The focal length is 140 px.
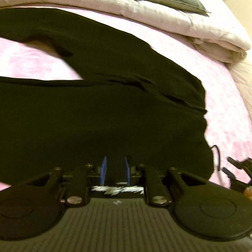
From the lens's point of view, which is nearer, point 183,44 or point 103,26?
point 103,26

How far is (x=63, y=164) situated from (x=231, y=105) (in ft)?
2.348

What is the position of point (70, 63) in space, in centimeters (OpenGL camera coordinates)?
(-11.6, 13.2, -27.0)

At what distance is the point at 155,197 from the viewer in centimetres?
6.4

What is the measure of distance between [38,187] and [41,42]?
33.7 centimetres

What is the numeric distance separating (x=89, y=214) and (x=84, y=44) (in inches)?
13.86

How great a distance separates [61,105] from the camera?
0.772ft

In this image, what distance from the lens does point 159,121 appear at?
12.43 inches

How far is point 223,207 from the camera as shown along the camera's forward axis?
0.048 meters

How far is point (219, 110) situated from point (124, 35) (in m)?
0.436

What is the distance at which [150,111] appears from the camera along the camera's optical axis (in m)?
0.314

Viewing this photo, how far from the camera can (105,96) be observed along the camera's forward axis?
10.94 inches

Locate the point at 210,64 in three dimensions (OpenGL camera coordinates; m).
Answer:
(0.446, 0.314, -0.611)

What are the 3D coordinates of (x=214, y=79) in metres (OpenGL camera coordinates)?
(0.414, 0.213, -0.558)

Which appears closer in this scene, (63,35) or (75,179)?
(75,179)

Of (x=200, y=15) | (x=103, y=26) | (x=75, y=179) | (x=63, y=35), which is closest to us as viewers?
(x=75, y=179)

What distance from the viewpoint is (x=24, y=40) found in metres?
0.236

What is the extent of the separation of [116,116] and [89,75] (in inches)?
4.04

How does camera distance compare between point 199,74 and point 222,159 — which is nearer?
point 222,159

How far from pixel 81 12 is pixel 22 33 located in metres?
0.211

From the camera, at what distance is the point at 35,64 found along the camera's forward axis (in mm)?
237

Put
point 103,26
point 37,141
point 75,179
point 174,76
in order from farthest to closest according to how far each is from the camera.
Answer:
point 174,76
point 103,26
point 37,141
point 75,179

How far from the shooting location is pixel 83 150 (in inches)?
8.95
